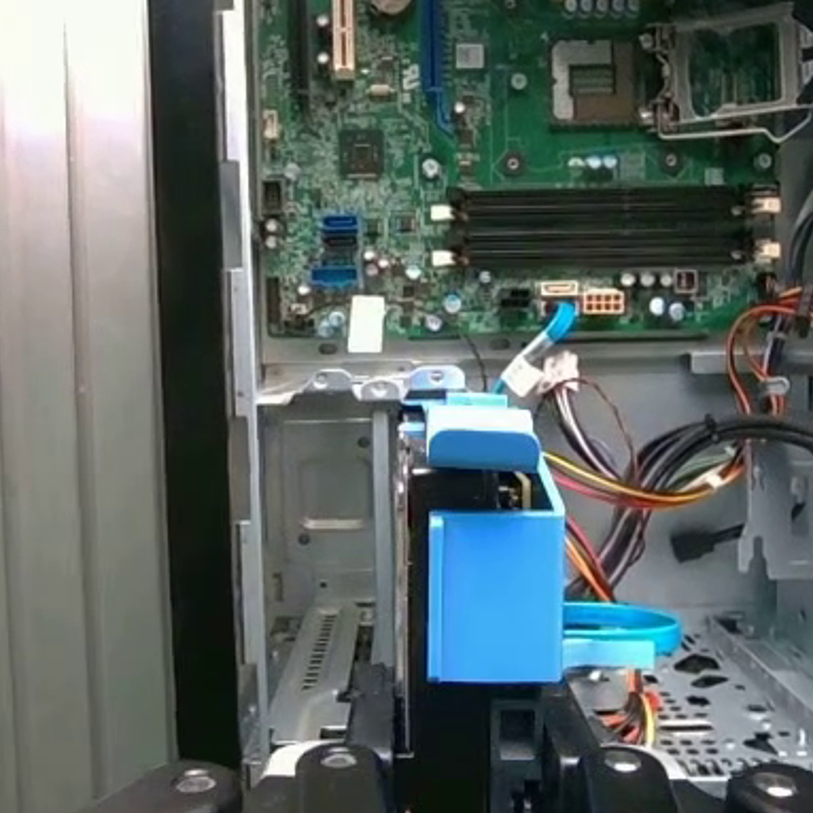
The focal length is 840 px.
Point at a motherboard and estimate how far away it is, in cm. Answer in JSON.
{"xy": [535, 73], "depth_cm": 39.8}
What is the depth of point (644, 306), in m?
0.402
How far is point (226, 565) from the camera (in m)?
0.250
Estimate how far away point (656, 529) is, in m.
0.424
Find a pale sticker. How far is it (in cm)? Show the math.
Location: (366, 308)
Opposite edges: (364, 354), (368, 296)
Size in pixels = √((368 - 364)² + (354 - 296)²) = 58 px
Actual size ≈ 2.5 cm
Distance from the camera = focal length × actual size / size in pixels = 840 × 2.5 / 58 = 36.2 cm
